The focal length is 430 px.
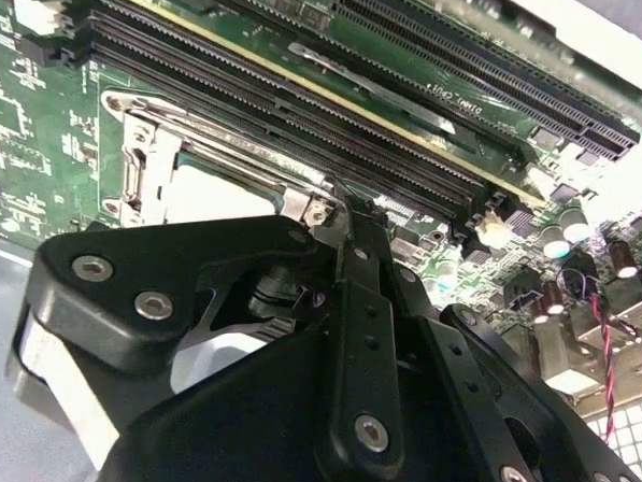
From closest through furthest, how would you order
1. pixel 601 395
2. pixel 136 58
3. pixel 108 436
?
pixel 108 436 < pixel 136 58 < pixel 601 395

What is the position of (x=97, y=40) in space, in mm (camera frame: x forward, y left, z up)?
(131, 69, 62)

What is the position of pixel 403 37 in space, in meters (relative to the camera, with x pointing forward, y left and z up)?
(0.107, -0.021, 0.051)

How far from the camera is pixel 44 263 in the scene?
6.7cm

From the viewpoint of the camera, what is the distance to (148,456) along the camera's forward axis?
0.172 feet

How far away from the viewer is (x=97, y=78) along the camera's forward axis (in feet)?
0.477

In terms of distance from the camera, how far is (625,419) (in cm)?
15.1

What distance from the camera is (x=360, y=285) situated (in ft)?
0.320

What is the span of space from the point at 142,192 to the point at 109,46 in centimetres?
5.7

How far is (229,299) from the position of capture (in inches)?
4.12

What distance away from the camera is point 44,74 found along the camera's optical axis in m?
0.149

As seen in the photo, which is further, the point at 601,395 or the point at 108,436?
the point at 601,395

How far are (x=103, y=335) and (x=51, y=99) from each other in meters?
0.129

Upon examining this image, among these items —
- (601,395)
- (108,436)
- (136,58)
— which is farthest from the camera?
(601,395)

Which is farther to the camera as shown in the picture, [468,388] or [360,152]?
[360,152]

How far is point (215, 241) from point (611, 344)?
0.518 ft

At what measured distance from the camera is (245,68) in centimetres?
13.0

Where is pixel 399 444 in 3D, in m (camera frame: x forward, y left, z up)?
(0.062, -0.012, -0.030)

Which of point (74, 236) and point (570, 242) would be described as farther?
point (570, 242)

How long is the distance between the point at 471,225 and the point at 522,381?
56mm

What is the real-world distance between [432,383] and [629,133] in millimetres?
88

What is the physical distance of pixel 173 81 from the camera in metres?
0.138

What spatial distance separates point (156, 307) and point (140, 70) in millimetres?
98
